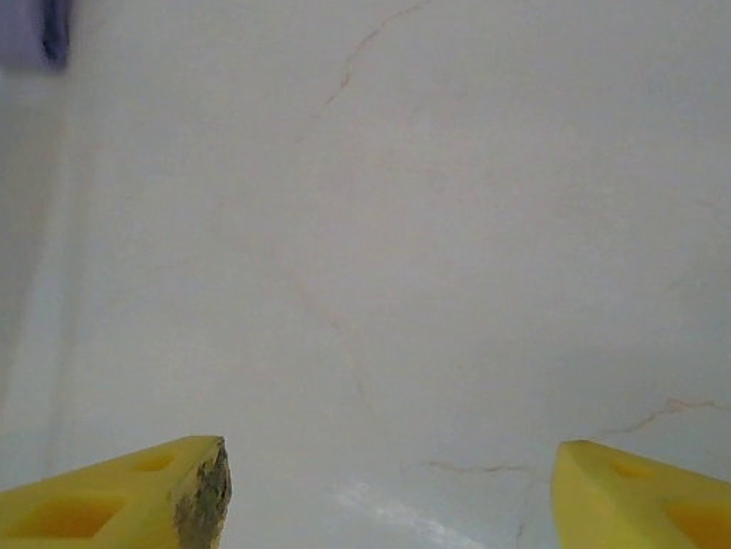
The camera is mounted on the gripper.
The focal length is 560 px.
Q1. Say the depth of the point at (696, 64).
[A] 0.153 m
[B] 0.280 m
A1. [A] 0.153 m

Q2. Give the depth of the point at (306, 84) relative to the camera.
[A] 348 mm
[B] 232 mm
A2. [B] 232 mm

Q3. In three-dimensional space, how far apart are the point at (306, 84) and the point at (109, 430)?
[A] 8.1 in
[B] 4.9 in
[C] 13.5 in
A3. [A] 8.1 in

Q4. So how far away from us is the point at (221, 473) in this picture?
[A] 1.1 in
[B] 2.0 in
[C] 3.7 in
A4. [C] 3.7 in

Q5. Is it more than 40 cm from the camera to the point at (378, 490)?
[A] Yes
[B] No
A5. [B] No

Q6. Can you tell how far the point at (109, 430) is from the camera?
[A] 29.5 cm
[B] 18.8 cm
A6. [A] 29.5 cm

